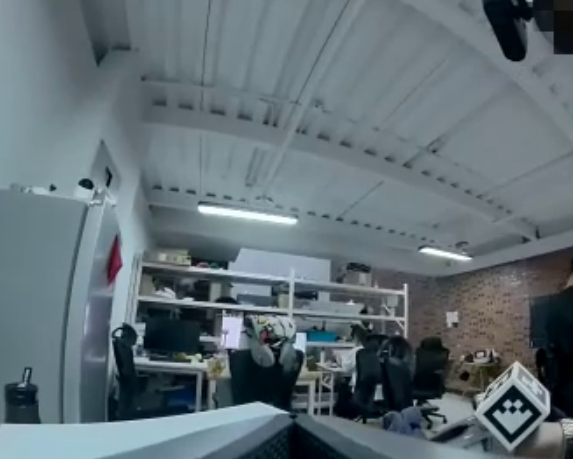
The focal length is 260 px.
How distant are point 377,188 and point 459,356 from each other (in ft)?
11.91

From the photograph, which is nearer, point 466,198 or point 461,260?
point 466,198

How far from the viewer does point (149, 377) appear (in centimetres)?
251.6

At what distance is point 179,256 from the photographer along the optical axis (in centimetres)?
316.4

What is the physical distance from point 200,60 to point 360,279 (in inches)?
132.72

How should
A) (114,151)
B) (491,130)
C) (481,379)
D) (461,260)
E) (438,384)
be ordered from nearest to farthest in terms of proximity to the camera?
(114,151) < (491,130) < (438,384) < (481,379) < (461,260)

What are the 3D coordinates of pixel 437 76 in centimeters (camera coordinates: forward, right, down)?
(172.0, 106.6, -115.9)

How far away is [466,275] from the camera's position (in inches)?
176.60

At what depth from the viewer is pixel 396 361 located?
4.146 feet

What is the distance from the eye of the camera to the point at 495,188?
2807 millimetres

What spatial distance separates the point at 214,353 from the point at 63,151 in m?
2.62

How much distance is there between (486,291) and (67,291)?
5526 mm

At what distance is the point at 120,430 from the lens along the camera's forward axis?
26.3 cm

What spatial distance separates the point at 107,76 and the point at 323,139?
1834 mm

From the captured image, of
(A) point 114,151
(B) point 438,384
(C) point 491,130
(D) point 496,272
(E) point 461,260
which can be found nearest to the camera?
(A) point 114,151

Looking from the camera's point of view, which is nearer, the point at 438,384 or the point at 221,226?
the point at 438,384

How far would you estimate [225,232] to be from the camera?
3.96m

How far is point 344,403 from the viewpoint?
8.149 feet

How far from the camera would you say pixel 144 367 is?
2205mm

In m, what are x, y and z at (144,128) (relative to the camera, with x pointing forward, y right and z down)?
(2.221, -1.246, -0.938)

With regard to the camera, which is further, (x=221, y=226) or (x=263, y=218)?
(x=221, y=226)

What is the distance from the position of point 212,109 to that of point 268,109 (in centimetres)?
48.5

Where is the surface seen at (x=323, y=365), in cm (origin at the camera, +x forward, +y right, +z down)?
(303.6, 47.5, 171.0)
